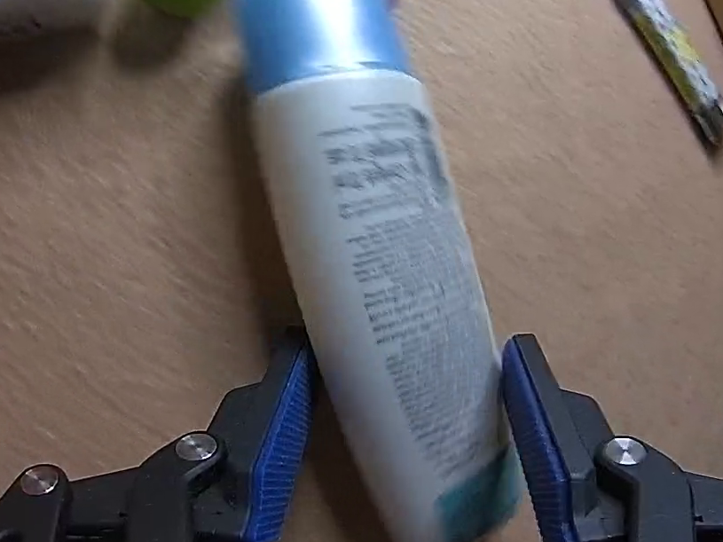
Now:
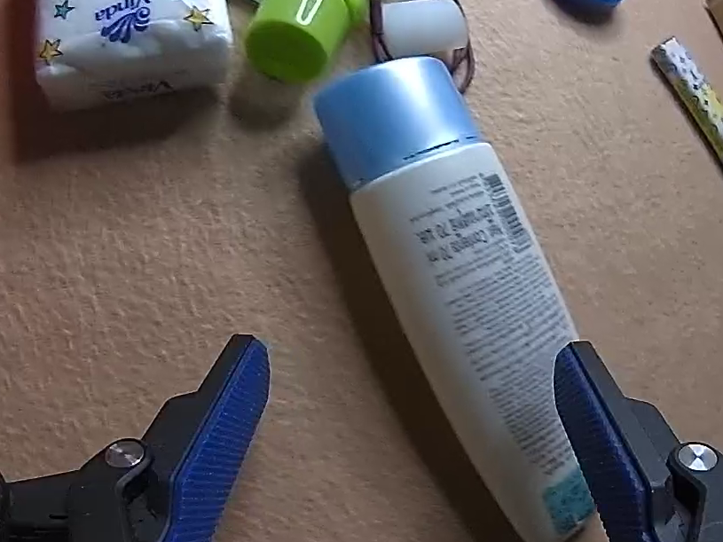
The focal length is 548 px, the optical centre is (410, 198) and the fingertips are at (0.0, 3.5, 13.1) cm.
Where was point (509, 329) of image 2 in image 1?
[418, 286]
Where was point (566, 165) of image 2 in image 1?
[506, 108]
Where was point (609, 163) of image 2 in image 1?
[560, 108]
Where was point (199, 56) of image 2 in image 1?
out of view
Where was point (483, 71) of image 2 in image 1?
[412, 1]
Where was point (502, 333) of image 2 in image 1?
[409, 289]
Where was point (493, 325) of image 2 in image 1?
[400, 277]
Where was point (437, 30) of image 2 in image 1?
out of view
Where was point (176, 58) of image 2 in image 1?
out of view
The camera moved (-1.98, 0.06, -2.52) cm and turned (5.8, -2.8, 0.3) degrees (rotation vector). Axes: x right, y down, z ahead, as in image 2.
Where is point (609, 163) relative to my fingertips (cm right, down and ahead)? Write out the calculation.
Same point in image 1: (560, 108)
Lens distortion: too large to triangulate
Depth ≈ 21.8 cm
Right of the camera ≈ 8.3 cm
Down from the camera ≈ -1.4 cm
From the fingertips = (right, down, depth) − fingertips = (8.3, -1.4, 21.8) − (0.0, 3.5, 13.1) = (8.3, -4.9, 8.7) cm
Between the fingers? no
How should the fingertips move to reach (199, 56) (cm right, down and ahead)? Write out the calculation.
Same point in image 1: out of view, so can't triangulate
Depth ≈ 14.1 cm
Right of the camera ≈ -5.9 cm
Down from the camera ≈ -4.0 cm
From the fingertips = (right, down, depth) − fingertips = (-5.9, -4.0, 14.1) − (0.0, 3.5, 13.1) = (-5.9, -7.5, 1.0) cm
Between the fingers? no
